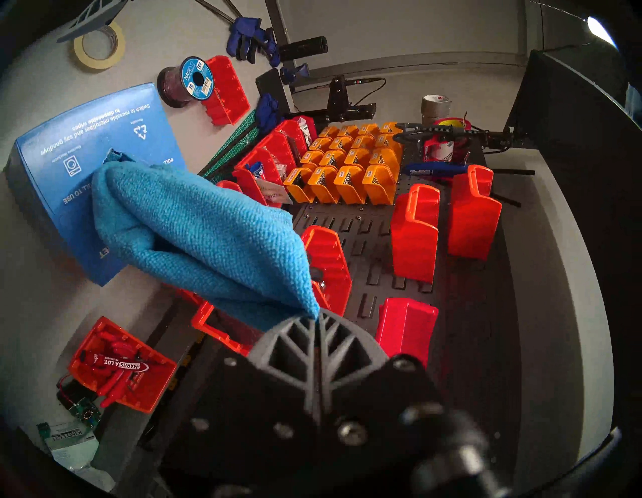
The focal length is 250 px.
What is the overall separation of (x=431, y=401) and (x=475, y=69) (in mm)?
2650

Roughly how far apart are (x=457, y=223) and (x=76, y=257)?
21.54 inches

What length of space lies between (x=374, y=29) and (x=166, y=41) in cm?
204.8

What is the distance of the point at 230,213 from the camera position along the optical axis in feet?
0.401

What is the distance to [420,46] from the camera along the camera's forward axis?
175.4cm

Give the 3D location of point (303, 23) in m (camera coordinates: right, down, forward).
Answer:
(-0.115, -1.986, 1.888)

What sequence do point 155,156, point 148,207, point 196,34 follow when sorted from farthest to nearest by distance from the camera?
point 196,34
point 155,156
point 148,207

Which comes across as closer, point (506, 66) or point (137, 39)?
point (137, 39)

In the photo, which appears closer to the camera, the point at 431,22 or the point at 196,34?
the point at 196,34

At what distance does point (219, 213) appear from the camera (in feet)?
0.404

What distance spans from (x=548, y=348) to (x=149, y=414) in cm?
78.3

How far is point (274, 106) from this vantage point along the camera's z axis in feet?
2.706

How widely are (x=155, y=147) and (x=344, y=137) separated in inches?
26.50

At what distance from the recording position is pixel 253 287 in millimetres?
122

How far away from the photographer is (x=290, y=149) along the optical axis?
0.735 m

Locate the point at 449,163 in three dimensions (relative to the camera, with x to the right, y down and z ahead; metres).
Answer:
(0.299, -0.188, 0.522)

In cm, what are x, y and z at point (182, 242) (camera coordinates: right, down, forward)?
(-7.2, -0.2, 12.7)

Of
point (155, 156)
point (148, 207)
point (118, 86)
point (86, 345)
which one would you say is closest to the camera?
point (148, 207)

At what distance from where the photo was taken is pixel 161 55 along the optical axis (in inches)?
18.01

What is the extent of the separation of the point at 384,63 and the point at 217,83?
197.5 centimetres

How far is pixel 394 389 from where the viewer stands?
63 mm

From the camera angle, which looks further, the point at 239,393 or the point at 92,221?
the point at 92,221

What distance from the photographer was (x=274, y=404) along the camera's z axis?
5.7 centimetres
